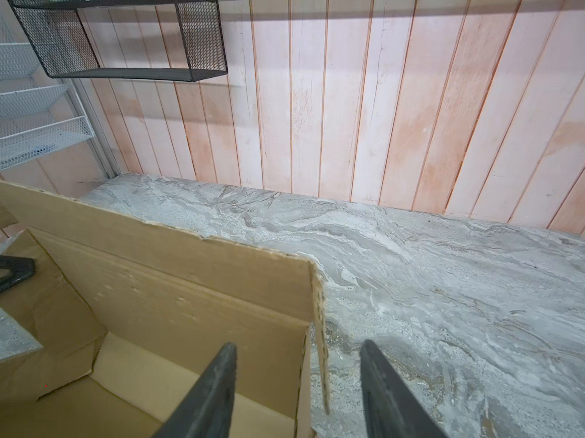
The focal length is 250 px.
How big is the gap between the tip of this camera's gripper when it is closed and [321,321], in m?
0.023

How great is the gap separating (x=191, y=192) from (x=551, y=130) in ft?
2.423

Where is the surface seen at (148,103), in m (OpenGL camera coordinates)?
(-0.360, 0.271, -0.616)

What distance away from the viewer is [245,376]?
215 millimetres

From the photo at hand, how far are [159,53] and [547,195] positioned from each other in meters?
0.834

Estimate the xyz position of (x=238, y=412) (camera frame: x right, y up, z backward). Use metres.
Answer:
(-0.053, -0.179, -0.247)

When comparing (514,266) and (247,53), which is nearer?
(514,266)

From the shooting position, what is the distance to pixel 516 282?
0.385 metres

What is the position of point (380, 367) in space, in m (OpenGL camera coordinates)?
(0.027, -0.043, -0.076)

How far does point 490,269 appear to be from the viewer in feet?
1.336

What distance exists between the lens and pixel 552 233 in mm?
468

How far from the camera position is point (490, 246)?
447 mm

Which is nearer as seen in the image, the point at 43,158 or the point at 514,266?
the point at 514,266

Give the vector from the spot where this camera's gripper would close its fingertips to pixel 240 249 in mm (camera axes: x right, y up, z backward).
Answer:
(-26, 35, -22)

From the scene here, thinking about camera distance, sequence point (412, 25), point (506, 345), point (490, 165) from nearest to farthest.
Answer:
point (506, 345) < point (412, 25) < point (490, 165)

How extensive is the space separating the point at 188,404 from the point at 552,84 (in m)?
0.591

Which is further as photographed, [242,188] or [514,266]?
[242,188]

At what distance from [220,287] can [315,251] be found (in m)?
0.320

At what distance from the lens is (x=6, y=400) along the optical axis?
232 millimetres

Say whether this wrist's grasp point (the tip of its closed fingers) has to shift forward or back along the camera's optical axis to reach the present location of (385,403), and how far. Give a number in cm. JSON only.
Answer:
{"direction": "back", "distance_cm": 2.8}

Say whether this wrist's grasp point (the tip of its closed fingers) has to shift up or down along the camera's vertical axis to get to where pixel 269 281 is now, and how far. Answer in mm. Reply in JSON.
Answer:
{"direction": "up", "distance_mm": 19}

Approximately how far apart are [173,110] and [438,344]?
690mm

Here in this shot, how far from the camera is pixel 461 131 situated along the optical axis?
44.6 centimetres

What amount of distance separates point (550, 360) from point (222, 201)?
60.2 centimetres

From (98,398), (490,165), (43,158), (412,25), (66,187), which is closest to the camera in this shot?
(98,398)

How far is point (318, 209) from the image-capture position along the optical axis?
556 mm

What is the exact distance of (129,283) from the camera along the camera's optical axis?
0.196 m
